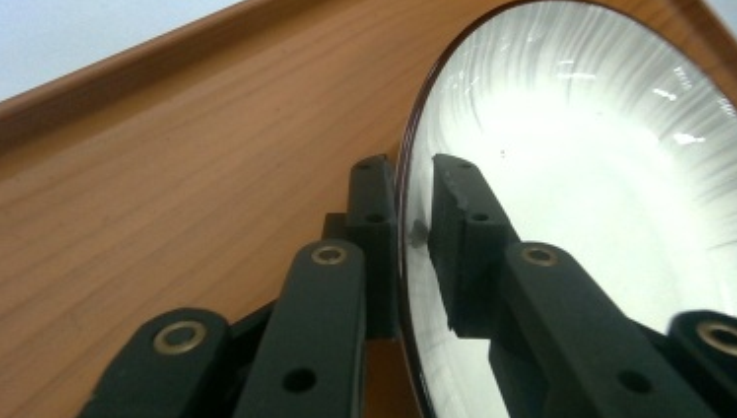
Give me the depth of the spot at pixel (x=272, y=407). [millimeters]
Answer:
approximately 48 mm
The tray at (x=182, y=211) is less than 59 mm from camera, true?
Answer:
nope
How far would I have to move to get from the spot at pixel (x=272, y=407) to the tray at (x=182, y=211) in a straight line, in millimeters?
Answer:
approximately 74 mm
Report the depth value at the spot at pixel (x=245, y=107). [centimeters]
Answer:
approximately 12.2 cm
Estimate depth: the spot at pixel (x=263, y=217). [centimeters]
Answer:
approximately 11.6 cm
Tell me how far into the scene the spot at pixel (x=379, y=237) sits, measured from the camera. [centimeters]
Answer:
approximately 8.3 cm
